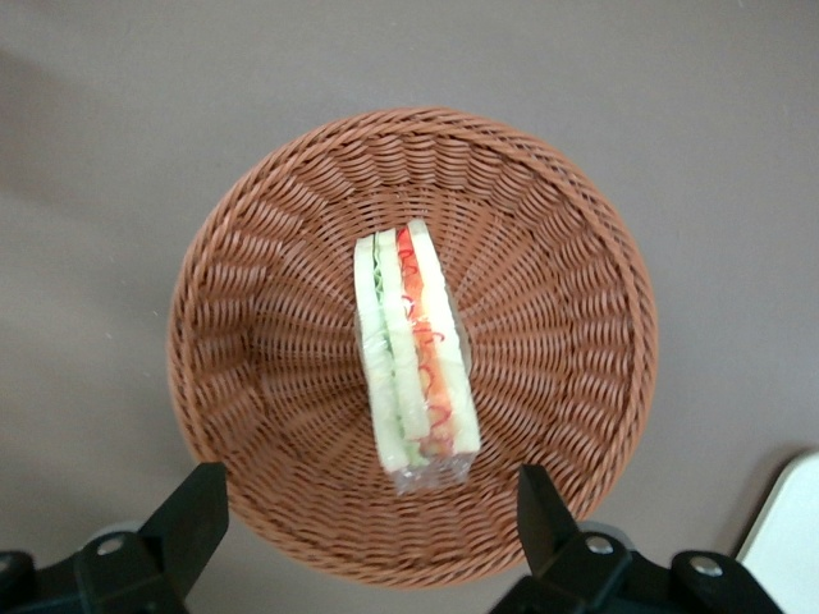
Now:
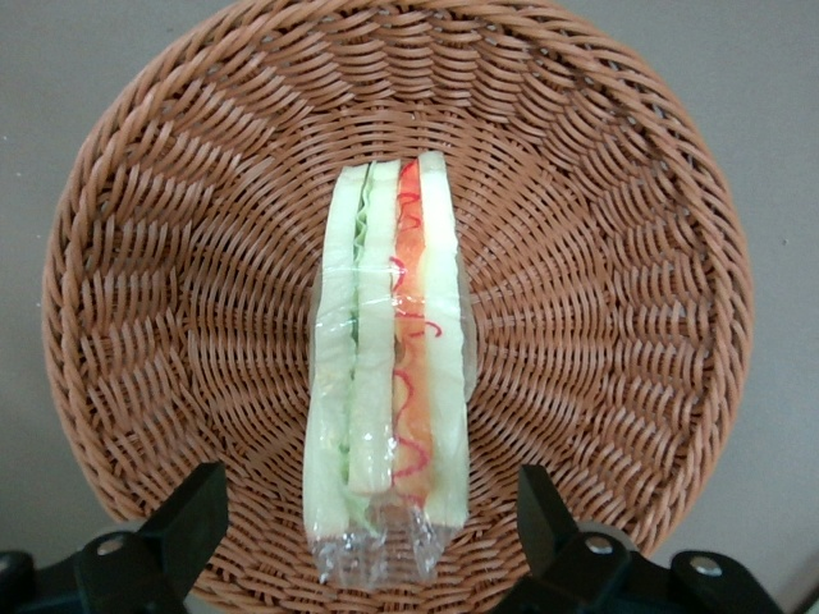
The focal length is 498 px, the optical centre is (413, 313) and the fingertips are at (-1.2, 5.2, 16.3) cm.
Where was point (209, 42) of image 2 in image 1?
[260, 177]
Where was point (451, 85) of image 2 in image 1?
[420, 171]
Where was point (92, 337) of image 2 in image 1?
[202, 386]
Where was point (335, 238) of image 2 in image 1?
[363, 289]
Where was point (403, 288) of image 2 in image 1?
[414, 314]
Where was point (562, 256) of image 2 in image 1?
[519, 273]
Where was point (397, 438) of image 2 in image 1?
[429, 405]
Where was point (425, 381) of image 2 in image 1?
[439, 368]
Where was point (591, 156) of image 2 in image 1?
[525, 203]
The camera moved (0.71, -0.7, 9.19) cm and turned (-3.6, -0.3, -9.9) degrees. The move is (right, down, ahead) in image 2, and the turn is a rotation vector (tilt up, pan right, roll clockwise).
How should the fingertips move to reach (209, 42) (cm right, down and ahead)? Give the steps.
In image 1: (260, 177)
Lens distortion: small
Corrected for the turn = (260, 177) rotated by (3.6, 0.3, 9.9) degrees = (289, 118)
Disparity in x = 289 - 209 = 80 px
Pixels from centre = 289 - 413 = -124 px
Depth = (focal length * move right - pixels from centre * move ahead) / disparity = (498 * 0.71 - (-124) * 9.19) / 80 = (353.58 - (-1139.56)) / 80 = 1493.14 / 80 = 18.7 cm
Right of the camera = (x - centre x) * depth / focal length = (209 - 413) * 18.7 / 498 = -7.7 cm
Down from the camera = (y - centre y) * depth / focal length = (42 - 313) * 18.7 / 498 = -10.2 cm
From the fingertips = (right, down, depth) - fingertips = (-7.7, -10.2, 18.7) - (-1.2, 5.2, 16.3) = (-6.5, -15.4, 2.4) cm
Would closing now pinch that exact spot? no
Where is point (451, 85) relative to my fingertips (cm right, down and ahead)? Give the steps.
In image 1: (420, 171)
Lens distortion: small
Corrected for the turn = (420, 171) rotated by (3.6, 0.3, 9.9) degrees = (450, 140)
Disparity in y = 140 - 85 = 55 px
Pixels from centre = 140 - 313 = -173 px
Depth = (focal length * move down - pixels from centre * move ahead) / disparity = (498 * (-0.7) - (-173) * 9.19) / 55 = (-348.6 - (-1589.87)) / 55 = 1241.27 / 55 = 22.6 cm
Right of the camera = (x - centre x) * depth / focal length = (451 - 413) * 22.6 / 498 = 1.7 cm
Down from the camera = (y - centre y) * depth / focal length = (85 - 313) * 22.6 / 498 = -10.3 cm
From the fingertips = (right, down, depth) - fingertips = (1.7, -10.3, 22.6) - (-1.2, 5.2, 16.3) = (2.9, -15.5, 6.3) cm
Would closing now pinch that exact spot? no
